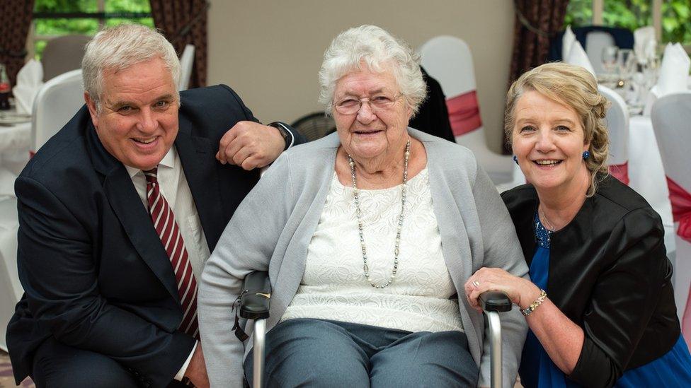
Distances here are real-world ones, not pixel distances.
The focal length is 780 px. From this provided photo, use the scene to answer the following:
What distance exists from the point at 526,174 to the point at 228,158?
76 centimetres

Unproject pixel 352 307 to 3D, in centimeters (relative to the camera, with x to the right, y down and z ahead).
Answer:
(2, 27, 187)

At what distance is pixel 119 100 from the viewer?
1.77 m

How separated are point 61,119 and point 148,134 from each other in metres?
1.02

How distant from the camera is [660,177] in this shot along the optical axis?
2.94m

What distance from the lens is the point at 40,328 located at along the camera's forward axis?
6.15ft

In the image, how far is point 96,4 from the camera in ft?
20.3

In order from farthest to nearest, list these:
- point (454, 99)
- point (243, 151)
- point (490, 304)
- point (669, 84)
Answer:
1. point (454, 99)
2. point (669, 84)
3. point (243, 151)
4. point (490, 304)

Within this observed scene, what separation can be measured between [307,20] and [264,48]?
0.39 m

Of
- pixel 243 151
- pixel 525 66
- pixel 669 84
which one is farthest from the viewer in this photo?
pixel 525 66

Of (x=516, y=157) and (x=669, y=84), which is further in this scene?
(x=669, y=84)

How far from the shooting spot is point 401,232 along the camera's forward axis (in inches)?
74.4

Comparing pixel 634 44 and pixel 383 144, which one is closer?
pixel 383 144

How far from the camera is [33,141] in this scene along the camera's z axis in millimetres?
2613

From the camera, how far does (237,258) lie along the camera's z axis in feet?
6.24

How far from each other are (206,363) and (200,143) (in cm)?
57

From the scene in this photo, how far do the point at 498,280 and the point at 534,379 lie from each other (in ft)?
1.22

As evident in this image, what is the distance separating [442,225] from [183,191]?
686 millimetres

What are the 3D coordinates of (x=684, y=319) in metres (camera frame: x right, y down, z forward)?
(1.10, 0.41, 2.52)

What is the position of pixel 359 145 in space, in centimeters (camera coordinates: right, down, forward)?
(3, -12, 190)

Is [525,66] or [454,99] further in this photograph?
[525,66]

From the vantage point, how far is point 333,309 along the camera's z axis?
1.86 metres

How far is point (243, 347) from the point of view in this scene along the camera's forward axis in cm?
194
